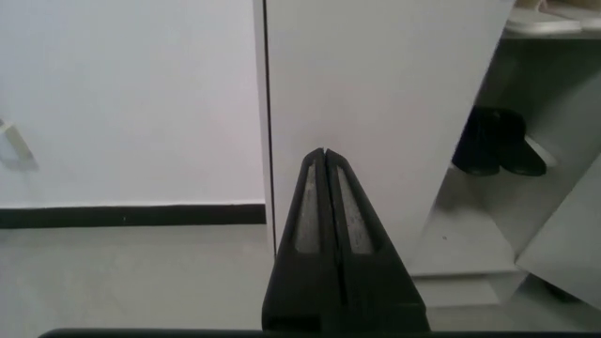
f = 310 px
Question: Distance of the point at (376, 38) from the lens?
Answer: around 29.4 cm

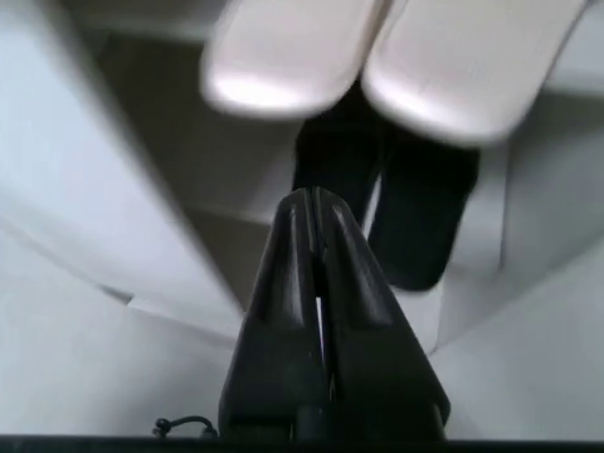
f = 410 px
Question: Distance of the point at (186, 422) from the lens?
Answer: around 66.7 cm

